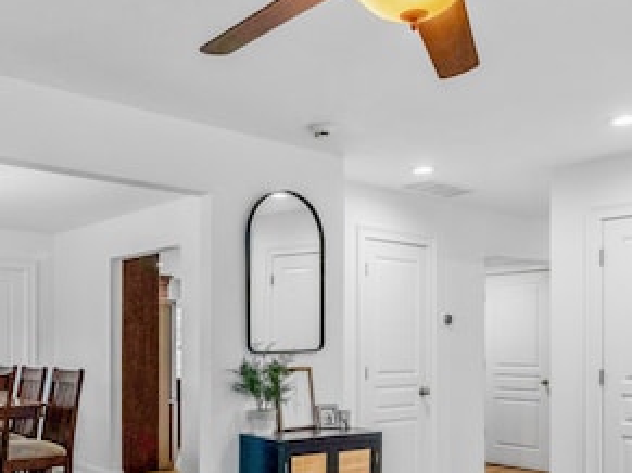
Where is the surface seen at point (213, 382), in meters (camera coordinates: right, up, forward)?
(-0.53, -0.75, 4.15)

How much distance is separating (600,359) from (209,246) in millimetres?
2490

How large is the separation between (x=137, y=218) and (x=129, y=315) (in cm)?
96

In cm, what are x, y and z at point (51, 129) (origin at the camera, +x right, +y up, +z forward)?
(-117, 47, 346)

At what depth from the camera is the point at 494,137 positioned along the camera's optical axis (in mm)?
4544

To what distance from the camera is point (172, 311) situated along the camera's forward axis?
789 cm

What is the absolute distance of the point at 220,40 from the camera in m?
2.12

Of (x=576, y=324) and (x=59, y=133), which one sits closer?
(x=59, y=133)

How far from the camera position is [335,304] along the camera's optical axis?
4.79 m

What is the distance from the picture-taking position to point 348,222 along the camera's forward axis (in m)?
5.75

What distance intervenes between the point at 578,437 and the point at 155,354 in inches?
149

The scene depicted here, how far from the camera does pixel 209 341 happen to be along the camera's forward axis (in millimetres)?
4148

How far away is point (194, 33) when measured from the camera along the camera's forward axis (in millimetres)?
2907

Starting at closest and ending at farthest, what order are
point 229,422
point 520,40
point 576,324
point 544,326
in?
point 520,40
point 229,422
point 576,324
point 544,326

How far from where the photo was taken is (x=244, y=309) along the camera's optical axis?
4.31 metres

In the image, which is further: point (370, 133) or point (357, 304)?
point (357, 304)

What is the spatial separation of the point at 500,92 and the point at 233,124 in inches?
52.7

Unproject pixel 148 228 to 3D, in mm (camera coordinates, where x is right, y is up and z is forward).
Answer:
(-1376, 64, 6536)

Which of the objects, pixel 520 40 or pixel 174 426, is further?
pixel 174 426

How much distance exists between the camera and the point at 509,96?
379 cm

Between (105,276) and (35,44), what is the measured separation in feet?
14.1

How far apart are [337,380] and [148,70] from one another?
7.43 feet

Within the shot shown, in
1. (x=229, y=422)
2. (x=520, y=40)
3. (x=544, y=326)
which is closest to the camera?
(x=520, y=40)
